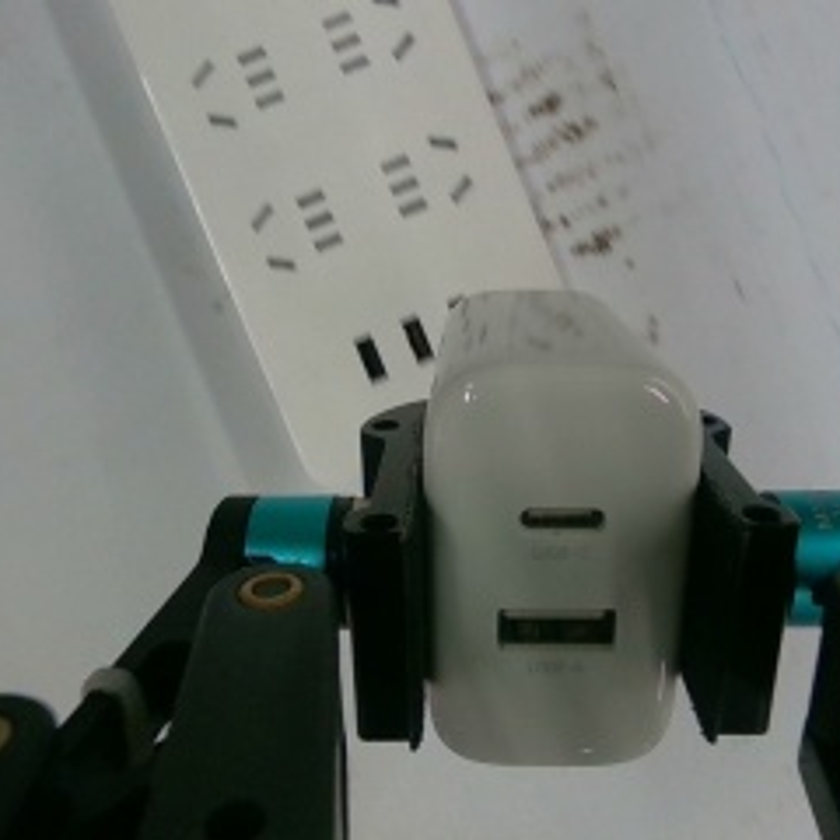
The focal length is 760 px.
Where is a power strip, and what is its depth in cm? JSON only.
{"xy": [327, 127], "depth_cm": 20.7}
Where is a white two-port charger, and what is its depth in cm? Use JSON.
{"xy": [565, 418], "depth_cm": 8.0}
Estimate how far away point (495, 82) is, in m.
0.235
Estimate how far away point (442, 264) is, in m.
0.209
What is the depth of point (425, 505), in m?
0.086
